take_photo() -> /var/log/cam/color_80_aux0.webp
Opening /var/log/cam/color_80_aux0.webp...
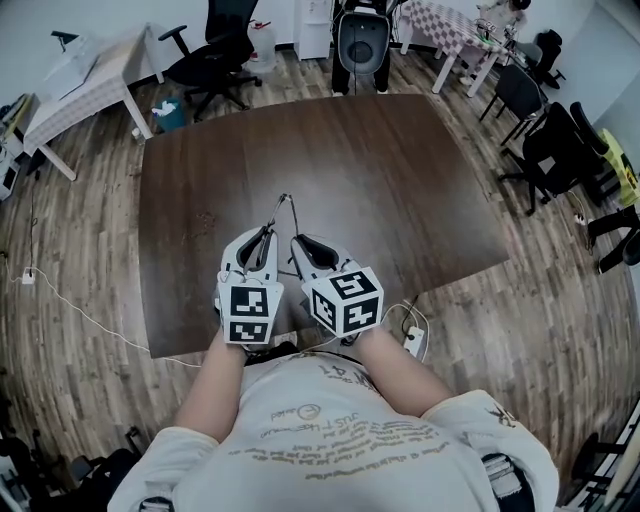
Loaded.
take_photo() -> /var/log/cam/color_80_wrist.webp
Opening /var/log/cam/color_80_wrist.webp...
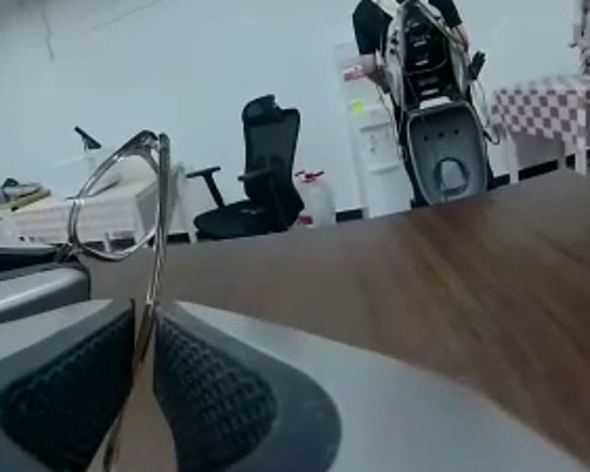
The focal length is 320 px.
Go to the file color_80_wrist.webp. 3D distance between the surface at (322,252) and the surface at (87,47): 275 centimeters
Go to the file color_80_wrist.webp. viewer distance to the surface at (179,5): 196 centimeters
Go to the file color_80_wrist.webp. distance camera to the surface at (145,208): 177 centimeters
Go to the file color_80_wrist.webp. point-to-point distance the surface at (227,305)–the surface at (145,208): 146 centimeters
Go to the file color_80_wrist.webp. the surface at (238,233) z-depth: 170 centimeters
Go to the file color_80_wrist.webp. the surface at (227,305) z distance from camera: 55 centimeters
